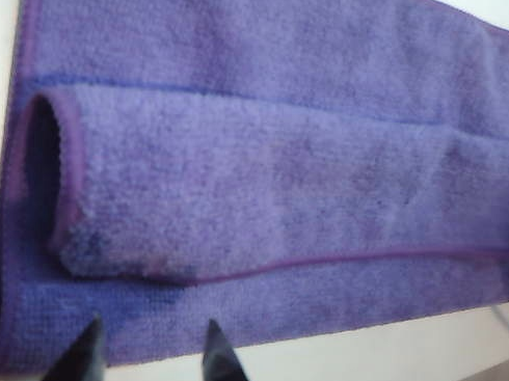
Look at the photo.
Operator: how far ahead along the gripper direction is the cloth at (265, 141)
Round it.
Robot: 7 cm
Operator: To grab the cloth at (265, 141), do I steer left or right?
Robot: right
